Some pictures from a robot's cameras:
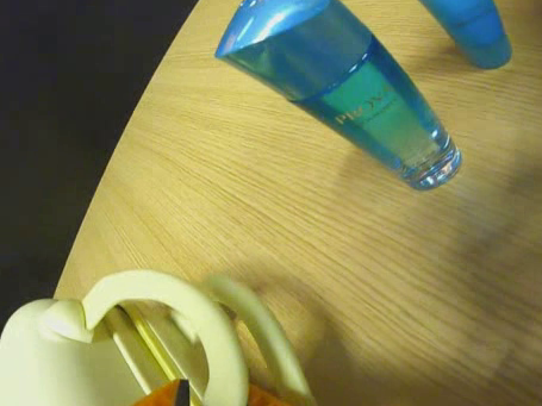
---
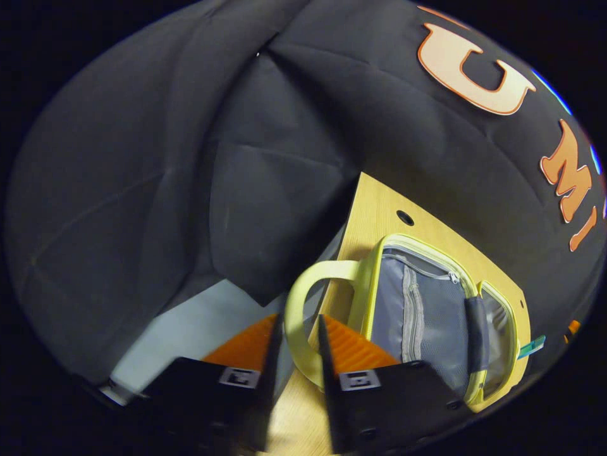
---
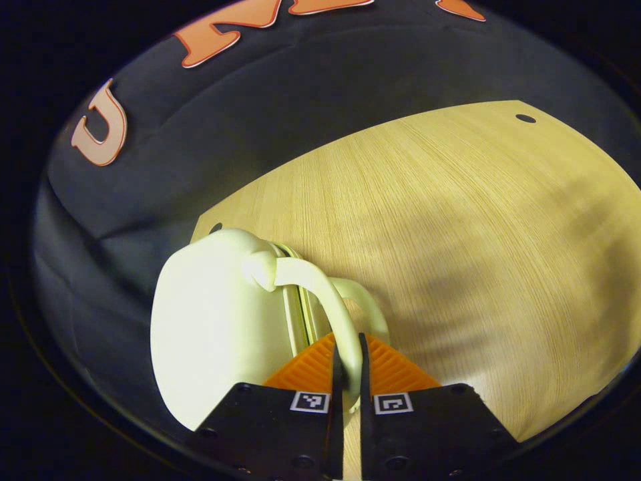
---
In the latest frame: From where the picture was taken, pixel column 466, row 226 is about 22.4 cm away.
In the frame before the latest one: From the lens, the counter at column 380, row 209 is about 42.6 cm away.
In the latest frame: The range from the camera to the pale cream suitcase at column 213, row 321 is 15.2 cm.
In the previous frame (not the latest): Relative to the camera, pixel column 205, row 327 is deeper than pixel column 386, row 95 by 29.4 cm.
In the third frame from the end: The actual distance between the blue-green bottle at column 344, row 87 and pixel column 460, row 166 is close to 11.0 cm.
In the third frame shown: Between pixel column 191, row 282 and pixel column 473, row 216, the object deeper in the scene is pixel column 473, row 216.
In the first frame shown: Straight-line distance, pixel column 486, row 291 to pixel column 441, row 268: 3.0 cm.
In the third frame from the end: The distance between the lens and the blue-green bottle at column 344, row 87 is 12.4 cm.
